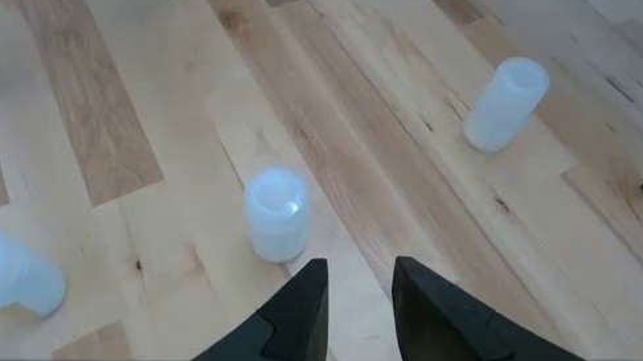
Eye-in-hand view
further back: the point at (x=598, y=155) or the point at (x=167, y=348) = The point at (x=598, y=155)
the point at (x=0, y=218) range from camera = 26.1 cm
distant one of the point at (x=283, y=232), the point at (x=539, y=25) = The point at (x=539, y=25)
the point at (x=459, y=50) z-depth = 35.8 cm
the point at (x=259, y=280) camera distance = 25.3 cm
